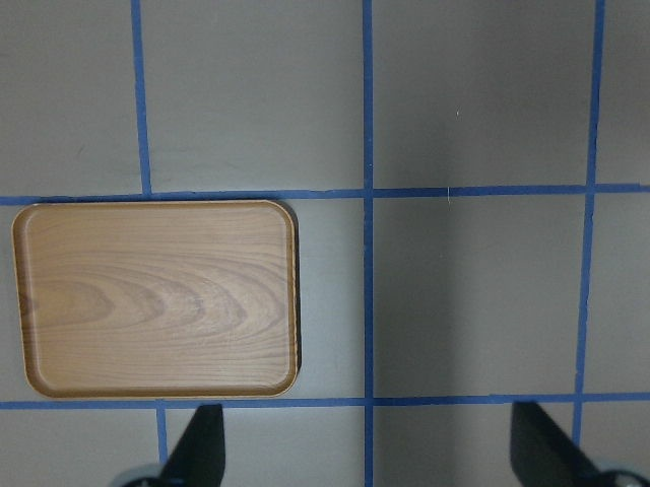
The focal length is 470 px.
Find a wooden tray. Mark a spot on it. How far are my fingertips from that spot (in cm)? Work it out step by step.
Where the fingertips would meet: pixel (364, 413), depth ≈ 16.0 cm
Wooden tray: pixel (149, 299), depth ≈ 52.7 cm
Ahead = object depth − fingertip depth = 52.7 − 16.0 = 36.7 cm
Right of the fingertips ≈ -21.4 cm
Down from the fingertips ≈ 0.6 cm
Total distance = √(ahead² + right² + down²) = √(36.7² + (-21.4)² + 0.6²) = 42.5 cm
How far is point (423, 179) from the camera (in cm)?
51.1
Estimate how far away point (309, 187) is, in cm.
51.3
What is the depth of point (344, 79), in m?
0.50
